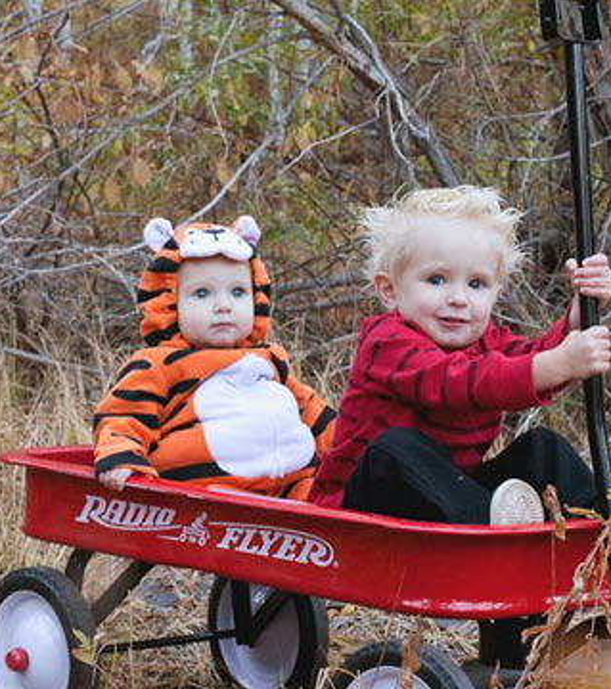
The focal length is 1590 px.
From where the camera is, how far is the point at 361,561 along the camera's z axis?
9.57 feet

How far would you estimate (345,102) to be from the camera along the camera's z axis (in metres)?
6.11

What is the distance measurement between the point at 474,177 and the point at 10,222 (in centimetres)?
169

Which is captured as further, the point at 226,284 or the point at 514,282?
the point at 514,282

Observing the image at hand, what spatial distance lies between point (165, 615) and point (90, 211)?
2071 mm

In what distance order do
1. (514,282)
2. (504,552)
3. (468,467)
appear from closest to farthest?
(504,552)
(468,467)
(514,282)

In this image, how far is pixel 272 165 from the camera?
5.86 metres

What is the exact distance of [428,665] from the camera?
2875 millimetres

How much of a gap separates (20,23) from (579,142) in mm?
3920

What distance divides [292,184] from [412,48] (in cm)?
68

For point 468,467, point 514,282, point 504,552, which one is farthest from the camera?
point 514,282

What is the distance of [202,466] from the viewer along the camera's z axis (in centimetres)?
358

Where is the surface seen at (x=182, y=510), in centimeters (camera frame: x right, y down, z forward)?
(-25, 34, 325)

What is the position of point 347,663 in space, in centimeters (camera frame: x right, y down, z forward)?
(8, 60, 300)

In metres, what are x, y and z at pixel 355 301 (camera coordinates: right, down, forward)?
(0.18, -0.16, 5.76)

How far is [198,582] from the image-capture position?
4901mm

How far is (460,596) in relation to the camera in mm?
2787

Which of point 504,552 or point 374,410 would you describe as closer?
point 504,552

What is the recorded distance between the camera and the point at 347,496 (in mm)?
3158

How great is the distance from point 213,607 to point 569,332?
4.22 feet

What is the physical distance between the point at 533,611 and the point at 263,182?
3.30m

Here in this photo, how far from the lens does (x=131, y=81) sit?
18.8ft
